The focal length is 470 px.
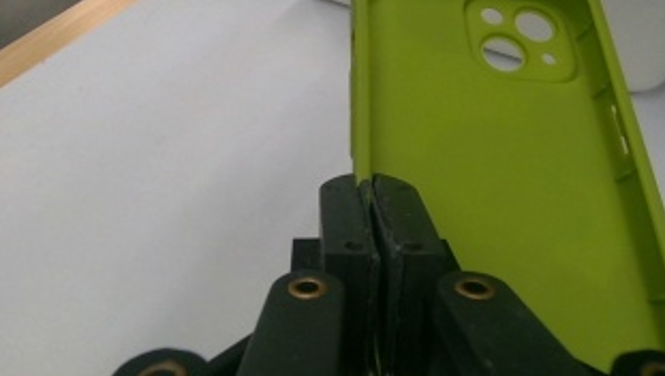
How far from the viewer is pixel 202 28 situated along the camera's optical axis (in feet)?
1.215

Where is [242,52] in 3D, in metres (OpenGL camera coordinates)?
(-0.067, 0.101, -0.345)

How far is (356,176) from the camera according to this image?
100mm

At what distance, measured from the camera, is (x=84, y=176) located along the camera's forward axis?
28.6 centimetres

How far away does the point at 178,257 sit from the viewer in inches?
9.57

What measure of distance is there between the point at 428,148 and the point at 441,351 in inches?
2.11

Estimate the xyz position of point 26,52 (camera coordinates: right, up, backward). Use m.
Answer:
(-0.281, 0.125, -0.414)

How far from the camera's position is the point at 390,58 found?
0.411ft

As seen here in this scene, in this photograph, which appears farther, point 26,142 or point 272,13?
point 272,13

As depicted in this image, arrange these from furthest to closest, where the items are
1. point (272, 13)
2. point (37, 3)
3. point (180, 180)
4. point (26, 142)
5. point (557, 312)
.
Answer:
1. point (37, 3)
2. point (272, 13)
3. point (26, 142)
4. point (180, 180)
5. point (557, 312)

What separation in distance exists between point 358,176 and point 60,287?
21.1 cm

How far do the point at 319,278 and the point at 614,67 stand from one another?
10.1cm

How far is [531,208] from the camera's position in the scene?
0.106 meters

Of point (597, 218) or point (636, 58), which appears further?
point (636, 58)

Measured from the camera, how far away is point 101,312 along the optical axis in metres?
0.228

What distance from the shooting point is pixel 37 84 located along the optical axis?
0.351 metres

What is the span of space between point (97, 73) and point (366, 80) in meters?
0.310
